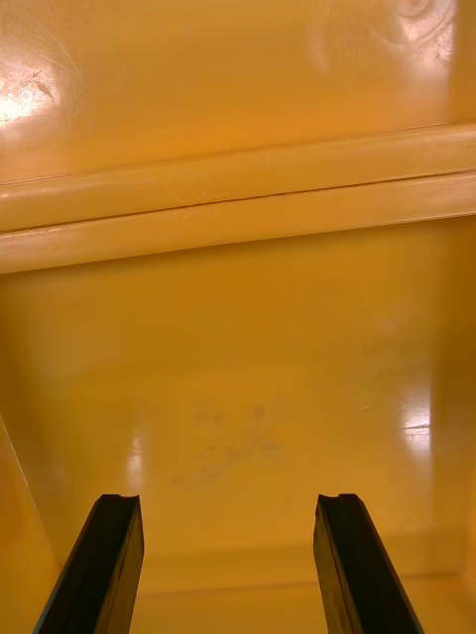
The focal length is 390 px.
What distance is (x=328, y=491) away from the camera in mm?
265

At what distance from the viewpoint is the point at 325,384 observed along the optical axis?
237 mm

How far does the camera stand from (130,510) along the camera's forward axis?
96 mm

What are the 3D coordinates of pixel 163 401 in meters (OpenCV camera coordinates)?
(-0.041, 0.053, 0.242)

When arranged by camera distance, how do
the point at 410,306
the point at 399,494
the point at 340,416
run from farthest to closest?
1. the point at 399,494
2. the point at 340,416
3. the point at 410,306

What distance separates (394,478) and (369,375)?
3.23 inches

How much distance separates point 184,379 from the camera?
0.777 feet

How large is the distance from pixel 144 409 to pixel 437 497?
0.208 meters

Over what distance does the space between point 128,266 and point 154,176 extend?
8.5cm

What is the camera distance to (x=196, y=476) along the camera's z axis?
10.26 inches

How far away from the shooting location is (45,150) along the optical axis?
0.194 m

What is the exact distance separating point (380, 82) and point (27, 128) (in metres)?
0.173

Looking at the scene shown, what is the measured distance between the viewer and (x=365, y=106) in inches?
7.38

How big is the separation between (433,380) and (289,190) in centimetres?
16.5

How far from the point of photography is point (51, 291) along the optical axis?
0.219 metres

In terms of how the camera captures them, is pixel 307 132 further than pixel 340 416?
No

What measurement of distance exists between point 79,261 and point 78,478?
0.180 metres

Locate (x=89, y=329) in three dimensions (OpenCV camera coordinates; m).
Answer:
(-0.081, 0.007, 0.226)

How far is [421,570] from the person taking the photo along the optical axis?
0.946ft

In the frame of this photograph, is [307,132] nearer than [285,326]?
Yes

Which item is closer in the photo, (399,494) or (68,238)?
(68,238)

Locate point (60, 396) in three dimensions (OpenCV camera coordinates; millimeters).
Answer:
(-104, 50, 241)

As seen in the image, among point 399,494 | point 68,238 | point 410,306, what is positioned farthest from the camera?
point 399,494
